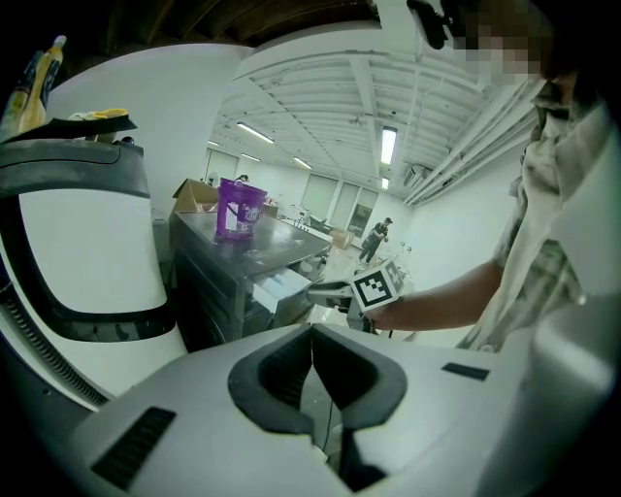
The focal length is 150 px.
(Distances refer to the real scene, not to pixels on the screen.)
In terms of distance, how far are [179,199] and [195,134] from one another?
0.80 meters

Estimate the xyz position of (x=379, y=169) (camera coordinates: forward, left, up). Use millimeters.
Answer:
(3610, -1971, 2297)

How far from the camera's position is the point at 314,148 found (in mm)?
3859

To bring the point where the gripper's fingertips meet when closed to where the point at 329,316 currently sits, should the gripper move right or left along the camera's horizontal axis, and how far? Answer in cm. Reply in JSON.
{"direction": "right", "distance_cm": 26.4}

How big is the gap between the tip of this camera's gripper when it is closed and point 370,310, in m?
0.18

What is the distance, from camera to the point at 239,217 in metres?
0.44

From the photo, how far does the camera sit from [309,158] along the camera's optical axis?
16.121 ft

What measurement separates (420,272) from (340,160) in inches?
156.87

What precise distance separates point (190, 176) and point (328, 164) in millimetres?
4818

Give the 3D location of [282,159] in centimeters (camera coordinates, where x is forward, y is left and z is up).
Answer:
(508.4, 106.2, 351.3)

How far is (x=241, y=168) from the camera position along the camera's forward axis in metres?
5.54

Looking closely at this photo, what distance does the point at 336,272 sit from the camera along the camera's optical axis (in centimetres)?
341.0

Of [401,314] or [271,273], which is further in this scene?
[271,273]

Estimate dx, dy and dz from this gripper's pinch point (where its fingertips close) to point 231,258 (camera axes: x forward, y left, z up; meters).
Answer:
(0.240, 0.211, 0.032)

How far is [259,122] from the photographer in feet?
9.88

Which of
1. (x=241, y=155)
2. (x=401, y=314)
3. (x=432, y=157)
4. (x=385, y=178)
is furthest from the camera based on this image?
(x=241, y=155)

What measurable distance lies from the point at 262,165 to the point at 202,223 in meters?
6.26

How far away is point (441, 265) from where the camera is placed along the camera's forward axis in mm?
1772

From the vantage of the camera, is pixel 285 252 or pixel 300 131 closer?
pixel 285 252

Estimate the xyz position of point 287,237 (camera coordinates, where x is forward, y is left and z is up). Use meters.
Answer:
(0.655, 0.103, 0.059)

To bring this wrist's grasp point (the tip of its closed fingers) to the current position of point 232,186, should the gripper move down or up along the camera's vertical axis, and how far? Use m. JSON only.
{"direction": "up", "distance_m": 0.246}

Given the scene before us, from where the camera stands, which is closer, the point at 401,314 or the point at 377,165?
the point at 401,314

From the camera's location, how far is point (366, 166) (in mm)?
3865

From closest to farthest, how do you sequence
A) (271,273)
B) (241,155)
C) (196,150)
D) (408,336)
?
(271,273) < (196,150) < (408,336) < (241,155)

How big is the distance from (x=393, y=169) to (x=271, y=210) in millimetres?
3919

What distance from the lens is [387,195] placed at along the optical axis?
4.75 m

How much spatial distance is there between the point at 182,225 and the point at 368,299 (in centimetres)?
65.2
